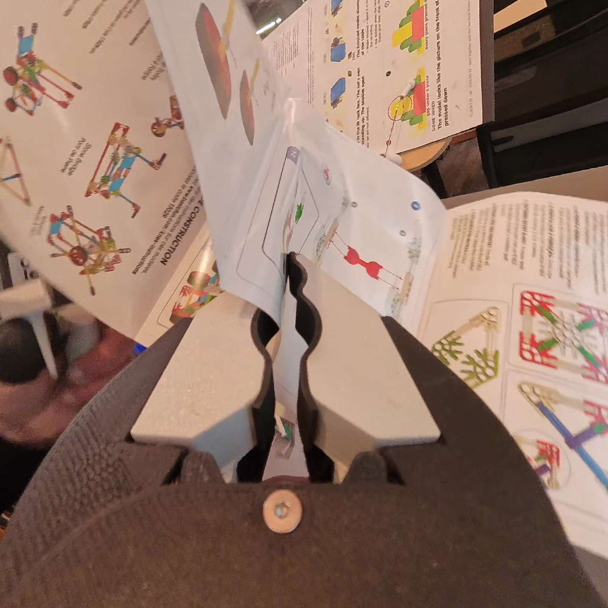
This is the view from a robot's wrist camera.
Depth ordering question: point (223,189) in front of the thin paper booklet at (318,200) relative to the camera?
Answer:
Yes.
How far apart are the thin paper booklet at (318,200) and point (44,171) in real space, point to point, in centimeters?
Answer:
11.2 centimeters.
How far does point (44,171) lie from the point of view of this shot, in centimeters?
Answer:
11.6 centimeters.
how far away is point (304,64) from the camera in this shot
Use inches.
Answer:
18.9 inches.
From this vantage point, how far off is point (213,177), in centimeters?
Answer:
8.5 centimeters.
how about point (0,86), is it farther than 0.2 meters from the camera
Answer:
No.
